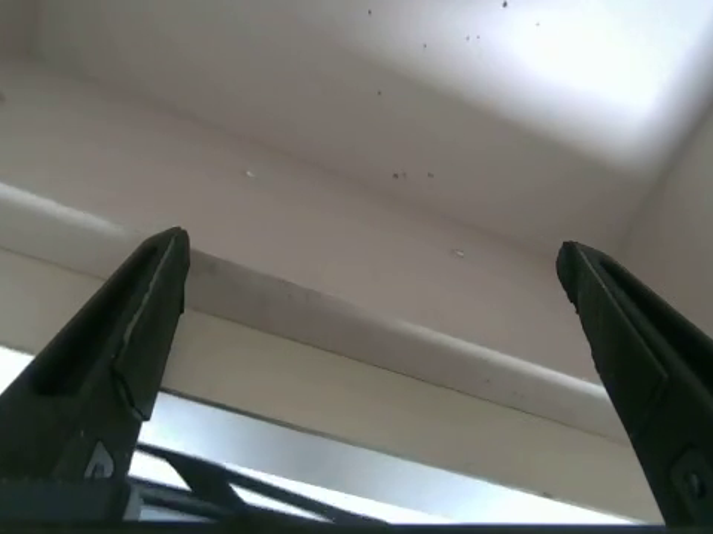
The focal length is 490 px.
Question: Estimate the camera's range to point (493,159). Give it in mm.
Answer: ~251 mm

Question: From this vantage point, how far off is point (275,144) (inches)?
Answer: ~9.6 in

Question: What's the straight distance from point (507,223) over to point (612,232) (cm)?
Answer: ~5.9 cm

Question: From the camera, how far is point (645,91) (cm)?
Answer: ~23.6 cm

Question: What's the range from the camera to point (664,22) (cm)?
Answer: ~22.2 cm

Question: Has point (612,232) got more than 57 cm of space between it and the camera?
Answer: Nope

